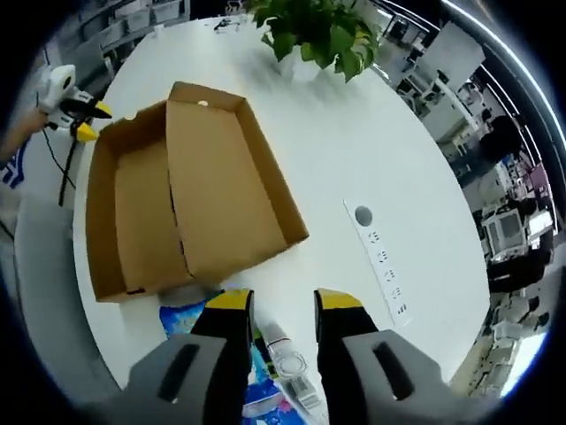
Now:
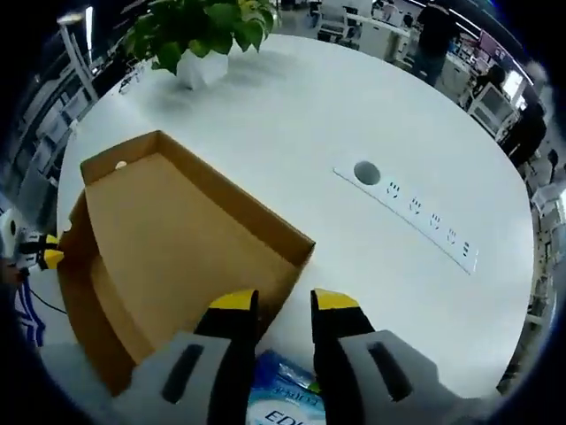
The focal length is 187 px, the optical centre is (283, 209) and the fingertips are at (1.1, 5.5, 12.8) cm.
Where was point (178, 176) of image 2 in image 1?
[241, 140]
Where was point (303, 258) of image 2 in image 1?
[294, 241]
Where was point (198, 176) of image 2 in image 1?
[260, 151]
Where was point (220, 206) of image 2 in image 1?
[261, 180]
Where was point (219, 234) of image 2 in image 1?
[251, 201]
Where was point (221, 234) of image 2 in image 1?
[252, 201]
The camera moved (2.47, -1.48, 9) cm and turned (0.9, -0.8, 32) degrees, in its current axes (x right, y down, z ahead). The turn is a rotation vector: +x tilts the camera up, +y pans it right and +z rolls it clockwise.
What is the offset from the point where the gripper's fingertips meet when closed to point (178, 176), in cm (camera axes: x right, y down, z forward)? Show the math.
Same point in image 1: (241, 140)
Lens distortion: too large to triangulate
Depth ~ 23.2 cm
Right of the camera ~ -15.0 cm
Down from the camera ~ -4.6 cm
From the fingertips = (right, down, depth) - fingertips = (-15.0, -4.6, 23.2) - (1.1, 5.5, 12.8) = (-16.1, -10.1, 10.4) cm
Between the fingers? no
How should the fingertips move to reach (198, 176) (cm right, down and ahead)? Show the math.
Same point in image 1: (260, 151)
Lens distortion: too large to triangulate
Depth ~ 21.8 cm
Right of the camera ~ -10.8 cm
Down from the camera ~ -4.2 cm
From the fingertips = (right, down, depth) - fingertips = (-10.8, -4.2, 21.8) - (1.1, 5.5, 12.8) = (-11.9, -9.7, 9.0) cm
Between the fingers? no
